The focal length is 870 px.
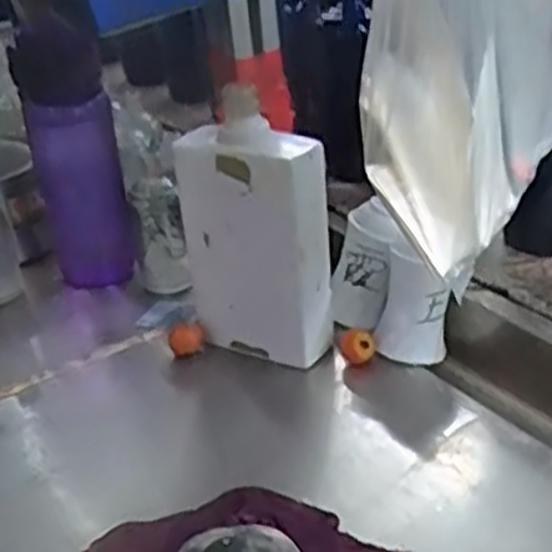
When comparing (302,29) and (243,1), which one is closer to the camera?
(243,1)

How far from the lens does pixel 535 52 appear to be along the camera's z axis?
20.44 inches

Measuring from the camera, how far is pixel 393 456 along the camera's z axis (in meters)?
0.58

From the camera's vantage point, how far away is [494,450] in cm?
58.5

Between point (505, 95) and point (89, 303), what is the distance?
44.1 centimetres

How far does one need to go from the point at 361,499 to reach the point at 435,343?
0.17 meters

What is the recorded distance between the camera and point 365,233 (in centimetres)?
70.4

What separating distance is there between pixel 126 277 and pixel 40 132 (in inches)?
6.02

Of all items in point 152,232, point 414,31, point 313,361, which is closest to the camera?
point 414,31

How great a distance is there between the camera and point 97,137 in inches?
30.92

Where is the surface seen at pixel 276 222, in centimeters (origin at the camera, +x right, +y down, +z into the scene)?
(0.0, -3.8, 64.0)

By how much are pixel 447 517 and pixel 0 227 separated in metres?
0.48

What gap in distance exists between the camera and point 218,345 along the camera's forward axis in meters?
0.72

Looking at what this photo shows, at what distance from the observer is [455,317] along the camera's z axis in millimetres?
698

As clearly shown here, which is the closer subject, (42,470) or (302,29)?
(42,470)

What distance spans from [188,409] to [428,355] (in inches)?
7.59

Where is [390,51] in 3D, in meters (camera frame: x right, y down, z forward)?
(0.061, -0.117, 0.471)

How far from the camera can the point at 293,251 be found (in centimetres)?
64.5

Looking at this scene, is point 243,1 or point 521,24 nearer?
point 521,24

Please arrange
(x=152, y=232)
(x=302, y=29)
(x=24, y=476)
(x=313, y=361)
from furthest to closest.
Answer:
(x=302, y=29), (x=152, y=232), (x=313, y=361), (x=24, y=476)

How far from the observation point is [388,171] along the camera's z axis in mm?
492

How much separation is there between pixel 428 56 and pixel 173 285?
0.43 metres

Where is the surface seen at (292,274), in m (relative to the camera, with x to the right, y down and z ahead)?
(0.012, 0.000, 0.654)
